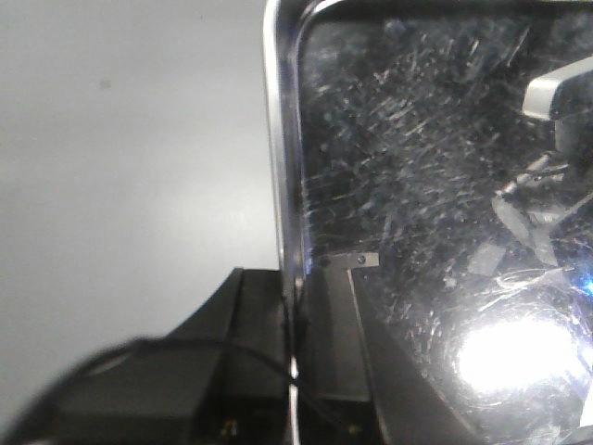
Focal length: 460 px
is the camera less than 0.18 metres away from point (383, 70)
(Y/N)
Y
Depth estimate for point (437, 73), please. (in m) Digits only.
0.143
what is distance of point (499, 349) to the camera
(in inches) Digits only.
5.9
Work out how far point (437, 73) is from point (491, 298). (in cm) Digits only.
7.3
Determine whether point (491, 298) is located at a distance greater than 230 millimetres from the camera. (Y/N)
N
